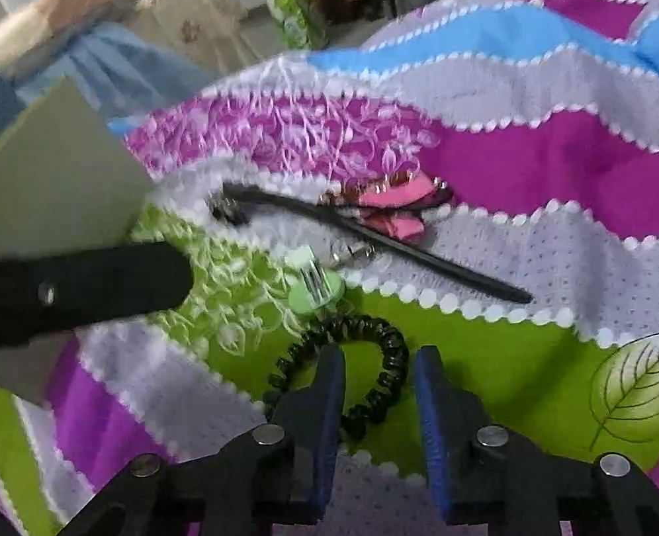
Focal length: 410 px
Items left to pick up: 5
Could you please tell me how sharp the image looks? The image is somewhat soft and grainy, though the main items can still be made out.
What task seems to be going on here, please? The gripper seems to be reaching for a black coiled band, perhaps to pick it up.
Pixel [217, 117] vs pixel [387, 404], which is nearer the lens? pixel [387, 404]
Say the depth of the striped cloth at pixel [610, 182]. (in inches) 5.7
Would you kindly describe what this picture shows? A black two-fingered gripper is held over a colourful patterned cloth on which lie a black coiled band, a long dark stick-like item, a small green item and a pink and dark item.
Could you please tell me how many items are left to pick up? 5 items
